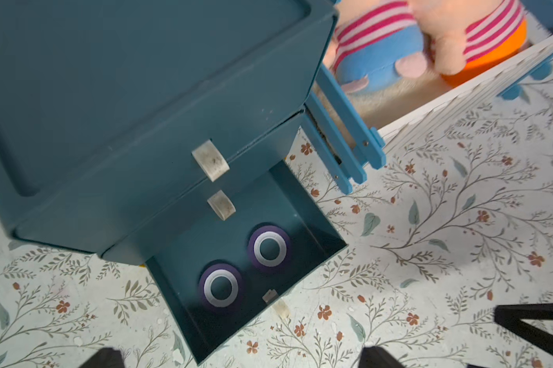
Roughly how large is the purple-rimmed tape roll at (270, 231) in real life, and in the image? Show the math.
True size ~ 5.2 cm
Edge pixels: (248, 249), (290, 249)
Size in pixels = 290 - 248 = 42 px
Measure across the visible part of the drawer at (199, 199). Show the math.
True size ~ 18.3 cm
Edge pixels: (117, 261), (298, 127)
Size in pixels = sqrt((298 - 117)**2 + (261 - 127)**2) = 225 px
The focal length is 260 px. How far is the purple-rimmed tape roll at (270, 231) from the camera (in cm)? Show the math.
Distance = focal length * true size / size in pixels = 260 * 5.2 / 42 = 32.2 cm
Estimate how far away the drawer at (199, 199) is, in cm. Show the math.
Distance = focal length * true size / size in pixels = 260 * 18.3 / 225 = 21.1 cm
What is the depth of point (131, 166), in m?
0.126
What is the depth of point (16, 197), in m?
0.111
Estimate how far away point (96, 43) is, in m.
0.135
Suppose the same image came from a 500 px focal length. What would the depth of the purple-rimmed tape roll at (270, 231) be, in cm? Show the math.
Distance = focal length * true size / size in pixels = 500 * 5.2 / 42 = 61.9 cm
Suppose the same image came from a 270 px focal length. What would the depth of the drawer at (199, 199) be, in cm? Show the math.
Distance = focal length * true size / size in pixels = 270 * 18.3 / 225 = 22.0 cm
